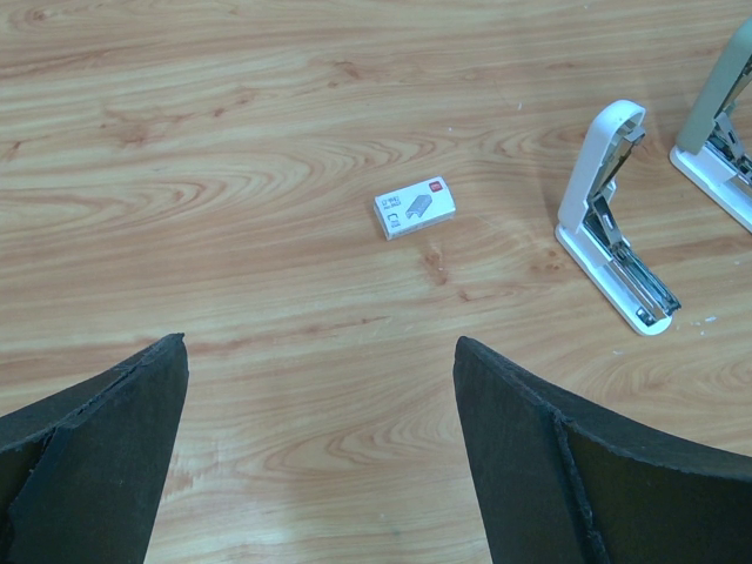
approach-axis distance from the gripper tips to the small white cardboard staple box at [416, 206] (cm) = 20
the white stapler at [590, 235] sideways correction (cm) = right: 19
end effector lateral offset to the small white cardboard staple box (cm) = right: 7
